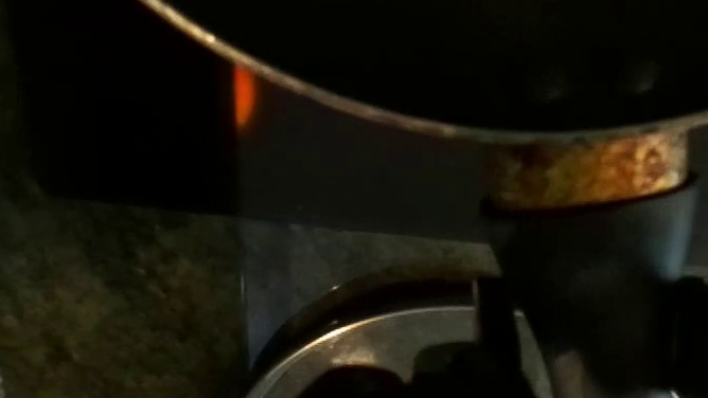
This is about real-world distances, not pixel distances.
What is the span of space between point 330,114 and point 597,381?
4.89 inches

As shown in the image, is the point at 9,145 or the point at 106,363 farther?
the point at 106,363

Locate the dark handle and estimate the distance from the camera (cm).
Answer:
(606,253), 13.9 cm

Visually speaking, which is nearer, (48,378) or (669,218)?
(669,218)

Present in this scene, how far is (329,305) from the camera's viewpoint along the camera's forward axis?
0.927ft

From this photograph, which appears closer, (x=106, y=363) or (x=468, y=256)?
(x=468, y=256)

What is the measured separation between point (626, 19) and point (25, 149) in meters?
0.199

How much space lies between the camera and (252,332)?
0.293m

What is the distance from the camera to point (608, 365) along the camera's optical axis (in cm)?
14.9

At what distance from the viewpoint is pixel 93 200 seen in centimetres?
26.9

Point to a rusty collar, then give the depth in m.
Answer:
(597,172), 0.135 m

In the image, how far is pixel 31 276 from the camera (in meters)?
0.292

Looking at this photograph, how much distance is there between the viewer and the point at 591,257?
139mm

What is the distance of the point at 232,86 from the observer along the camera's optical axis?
24.3 cm

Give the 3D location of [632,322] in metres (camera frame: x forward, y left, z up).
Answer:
(0.145, -0.054, -0.024)

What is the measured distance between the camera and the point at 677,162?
0.139 meters

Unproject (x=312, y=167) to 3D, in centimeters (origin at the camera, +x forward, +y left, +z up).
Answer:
(25.2, 1.3, 1.0)

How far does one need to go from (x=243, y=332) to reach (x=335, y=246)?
0.054m

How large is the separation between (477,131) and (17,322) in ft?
0.762
